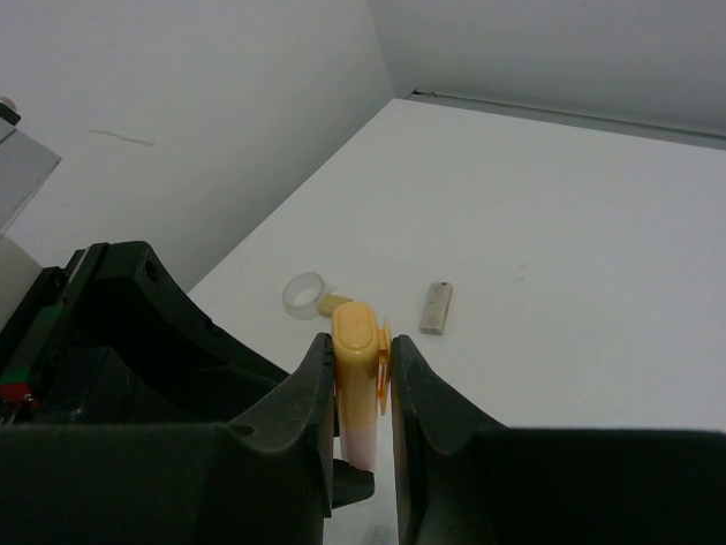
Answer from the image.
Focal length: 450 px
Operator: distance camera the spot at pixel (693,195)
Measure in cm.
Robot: 41.8 cm or so.
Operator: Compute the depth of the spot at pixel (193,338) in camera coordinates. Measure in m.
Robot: That's 0.156 m.
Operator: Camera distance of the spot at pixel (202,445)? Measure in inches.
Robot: Close to 1.6 in.
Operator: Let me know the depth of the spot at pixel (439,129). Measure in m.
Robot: Around 0.618 m.
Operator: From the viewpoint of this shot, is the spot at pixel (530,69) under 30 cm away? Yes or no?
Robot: No.
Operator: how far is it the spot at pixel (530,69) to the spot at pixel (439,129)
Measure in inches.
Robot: Approximately 6.0 in.
